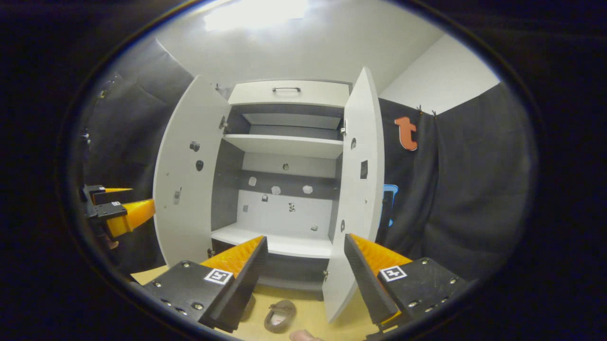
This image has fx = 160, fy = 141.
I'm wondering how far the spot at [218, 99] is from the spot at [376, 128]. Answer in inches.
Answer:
Approximately 21 in.
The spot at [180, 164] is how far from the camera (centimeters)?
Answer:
Approximately 32 cm.
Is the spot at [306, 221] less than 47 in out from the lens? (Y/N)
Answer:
Y.
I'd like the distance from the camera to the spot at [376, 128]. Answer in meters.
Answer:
Approximately 0.23 m.
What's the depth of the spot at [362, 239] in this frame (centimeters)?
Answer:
Approximately 13 cm.
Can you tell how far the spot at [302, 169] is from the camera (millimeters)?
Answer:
Approximately 780 mm.
